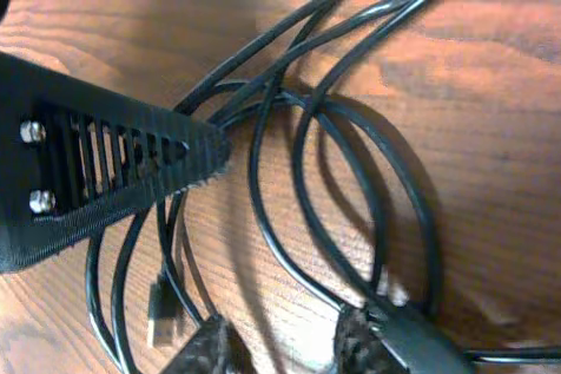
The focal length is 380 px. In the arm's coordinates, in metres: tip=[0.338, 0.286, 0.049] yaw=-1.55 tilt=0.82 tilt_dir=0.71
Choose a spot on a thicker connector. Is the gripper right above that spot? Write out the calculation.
Thicker connector: pixel (429, 353)
Spot straight below the gripper: (357, 327)
Offset right in the image: about 0.027 m
Offset up in the image: about -0.005 m
Image right, in the arm's axes = (cos(yaw), sin(yaw)) = (cos(-1.55), sin(-1.55)) = (0.021, -1.000)
Image up, in the arm's axes = (-sin(yaw), cos(yaw)) = (1.000, 0.021)
Move = offset right * image right + offset up * image up = 0.027 * (0.021, -1.000) + (-0.005) * (1.000, 0.021) = (-0.004, -0.027) m
New position = tip + move = (0.338, 0.286) + (-0.004, -0.027) = (0.334, 0.259) m
Distance to move = sqrt((-0.004)^2 + (-0.027)^2) = 0.027 m
Lined up (within 0.02 m)? 0.027 >= 0.02, so no
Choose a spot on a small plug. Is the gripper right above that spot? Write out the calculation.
Small plug: pixel (163, 313)
Spot straight below the gripper: (357, 327)
Offset right in the image: about -0.103 m
Offset up in the image: about -0.001 m
Image right, in the arm's axes = (cos(yaw), sin(yaw)) = (cos(-1.55), sin(-1.55)) = (0.021, -1.000)
Image up, in the arm's axes = (-sin(yaw), cos(yaw)) = (1.000, 0.021)
Move = offset right * image right + offset up * image up = -0.103 * (0.021, -1.000) + (-0.001) * (1.000, 0.021) = (-0.003, 0.103) m
New position = tip + move = (0.338, 0.286) + (-0.003, 0.103) = (0.335, 0.389) m
Distance to move = sqrt((-0.003)^2 + 0.103^2) = 0.103 m
Lined up (within 0.02 m)? 0.103 >= 0.02, so no
